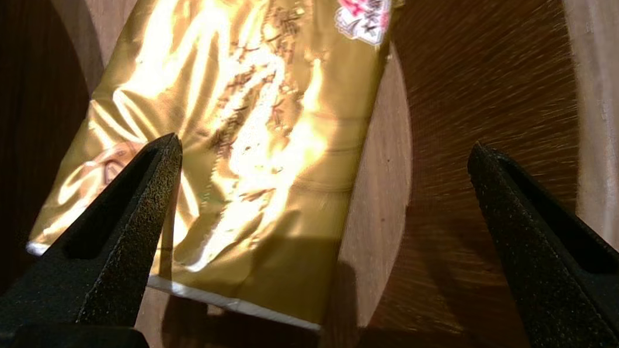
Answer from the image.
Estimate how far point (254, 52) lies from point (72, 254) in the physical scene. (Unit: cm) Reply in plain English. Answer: Measured in 3D, the distance from point (72, 254) to point (254, 52) is 9.4cm.
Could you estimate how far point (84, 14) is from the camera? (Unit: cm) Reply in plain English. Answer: In this image, the depth of point (84, 14) is roughly 18.5cm.
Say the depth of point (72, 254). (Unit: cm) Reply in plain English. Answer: Point (72, 254) appears at a camera distance of 7.5cm.
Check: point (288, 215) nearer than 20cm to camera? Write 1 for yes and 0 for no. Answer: 1
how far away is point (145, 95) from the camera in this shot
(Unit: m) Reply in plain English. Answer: In camera coordinates, point (145, 95) has a depth of 0.130m.
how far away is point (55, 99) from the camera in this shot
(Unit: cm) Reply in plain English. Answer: The range from the camera to point (55, 99) is 17.6cm.
